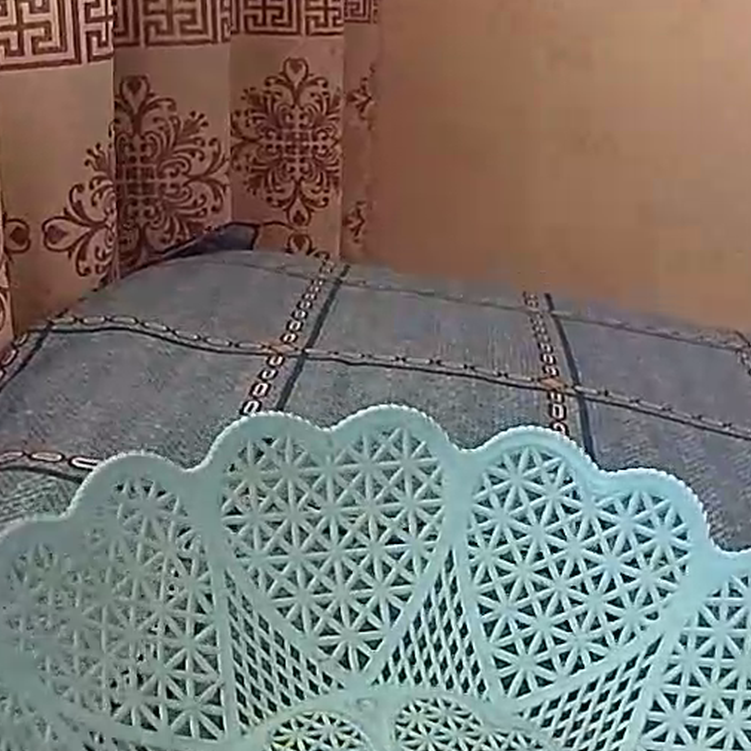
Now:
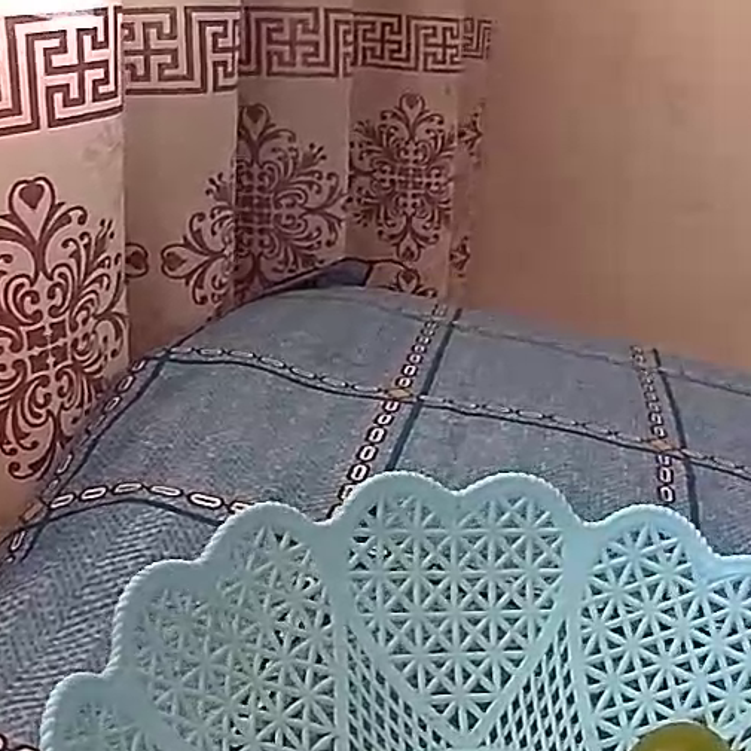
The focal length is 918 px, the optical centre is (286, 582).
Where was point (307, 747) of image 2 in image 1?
[192, 698]
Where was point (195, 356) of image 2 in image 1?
[77, 325]
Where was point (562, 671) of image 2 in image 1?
[453, 603]
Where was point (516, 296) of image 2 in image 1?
[414, 258]
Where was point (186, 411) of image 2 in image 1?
[66, 378]
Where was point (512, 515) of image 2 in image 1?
[387, 448]
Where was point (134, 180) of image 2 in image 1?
[10, 154]
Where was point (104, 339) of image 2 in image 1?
out of view
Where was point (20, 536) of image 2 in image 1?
out of view
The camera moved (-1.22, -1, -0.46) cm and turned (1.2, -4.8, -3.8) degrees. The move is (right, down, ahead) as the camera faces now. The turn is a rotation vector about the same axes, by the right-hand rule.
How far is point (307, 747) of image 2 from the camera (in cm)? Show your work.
Match in image 1: (192, 698)
Lens distortion: small
With the camera's turn undone = (192, 698) rotated by (-1.2, 4.8, 3.8) degrees = (261, 713)
Shift in x = 261 - 307 = -46 px
Pixels from centre = 261 - 286 = -25 px
Depth = (focal length · move right - pixels from centre · move ahead) / shift = (918 · (-1.22) - (-25) · (-0.46)) / (-46) = (-1119.96 - 11.5) / (-46) = -1131.46 / (-46) = 24.6 cm
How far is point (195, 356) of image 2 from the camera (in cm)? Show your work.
Match in image 1: (77, 325)
Lens distortion: too large to triangulate
Depth ≈ 43.9 cm
